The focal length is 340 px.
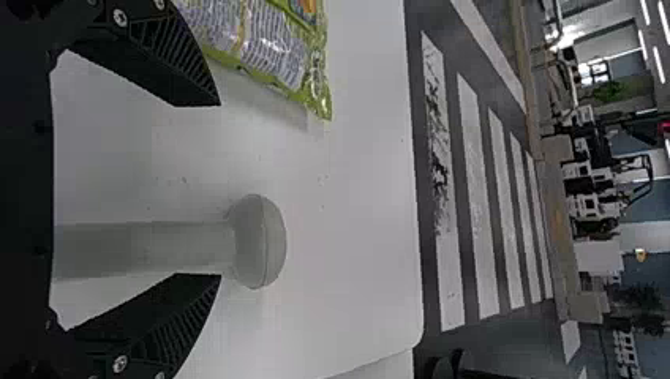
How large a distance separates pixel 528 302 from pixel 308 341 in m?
4.465

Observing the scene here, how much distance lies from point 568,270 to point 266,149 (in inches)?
284.16

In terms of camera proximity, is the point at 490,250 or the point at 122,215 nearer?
the point at 122,215

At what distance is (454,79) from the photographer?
10.399 ft

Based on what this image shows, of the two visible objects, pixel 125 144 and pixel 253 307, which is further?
pixel 253 307

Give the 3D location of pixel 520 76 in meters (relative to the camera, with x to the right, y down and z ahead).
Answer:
(3.190, -1.976, 6.037)

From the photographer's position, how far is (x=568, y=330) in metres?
5.795

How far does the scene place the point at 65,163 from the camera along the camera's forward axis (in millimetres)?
206

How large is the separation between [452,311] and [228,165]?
7.885ft

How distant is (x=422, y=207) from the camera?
7.378 ft

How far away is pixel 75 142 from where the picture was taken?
211mm

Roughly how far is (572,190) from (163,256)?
930.6 cm

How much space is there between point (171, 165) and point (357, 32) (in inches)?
14.14

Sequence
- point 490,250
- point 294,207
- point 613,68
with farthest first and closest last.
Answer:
point 613,68 > point 490,250 > point 294,207

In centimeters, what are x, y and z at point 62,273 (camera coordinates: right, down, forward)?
(-15.9, 4.9, 19.4)

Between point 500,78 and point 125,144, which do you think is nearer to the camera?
point 125,144

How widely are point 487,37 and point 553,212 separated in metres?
3.444

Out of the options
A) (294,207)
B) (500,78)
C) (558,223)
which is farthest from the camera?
(558,223)

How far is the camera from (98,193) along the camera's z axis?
0.216 metres

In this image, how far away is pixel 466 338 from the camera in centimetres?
248.0

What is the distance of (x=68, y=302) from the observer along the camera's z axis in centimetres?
19.6

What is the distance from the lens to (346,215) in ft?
1.347

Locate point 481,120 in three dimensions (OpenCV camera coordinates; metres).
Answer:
(1.496, -0.716, 3.639)
